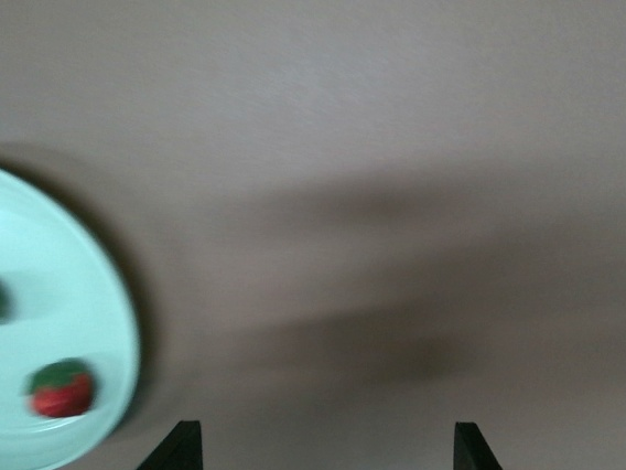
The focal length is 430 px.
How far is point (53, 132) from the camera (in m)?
0.232
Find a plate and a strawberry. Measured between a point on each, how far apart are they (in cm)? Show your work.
Plate: pixel (69, 306), depth ≈ 25.2 cm
Strawberry: pixel (62, 386), depth ≈ 24.6 cm
Offset in the image plane ≈ 4.6 cm
Depth offset = 25.2 - 24.6 = 0.6 cm
Total distance = √(offset in the image plane² + depth offset²) = √(4.6² + 0.6²) = 4.6 cm
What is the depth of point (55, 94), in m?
0.226
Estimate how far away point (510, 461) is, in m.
0.292
